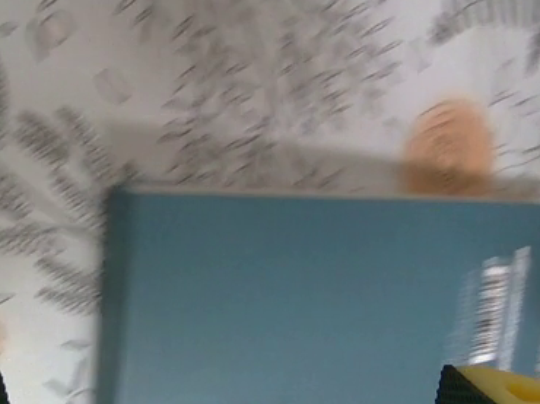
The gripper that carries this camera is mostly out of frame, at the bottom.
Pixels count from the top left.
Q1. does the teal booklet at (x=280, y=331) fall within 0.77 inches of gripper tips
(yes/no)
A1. No

